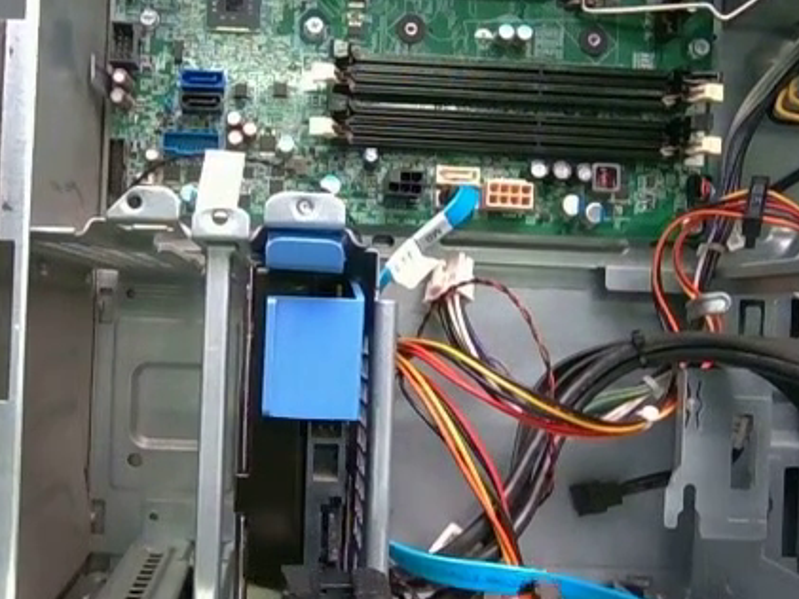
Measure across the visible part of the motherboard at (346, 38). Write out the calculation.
Physical size ~ 24.2 cm
Edge pixels: (113, 36), (712, 42)
Size in the image = sqrt((712 - 113)**2 + (42 - 36)**2) = 599 px
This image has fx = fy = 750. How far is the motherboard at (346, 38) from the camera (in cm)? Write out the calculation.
Distance from the camera = focal length * physical size / size in the image = 750 * 24.2 / 599 = 30.3 cm
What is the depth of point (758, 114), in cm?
29.3
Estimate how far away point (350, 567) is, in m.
0.17
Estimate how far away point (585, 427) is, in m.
0.24
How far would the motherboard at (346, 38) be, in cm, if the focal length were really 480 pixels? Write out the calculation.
Distance from the camera = focal length * physical size / size in the image = 480 * 24.2 / 599 = 19.4 cm
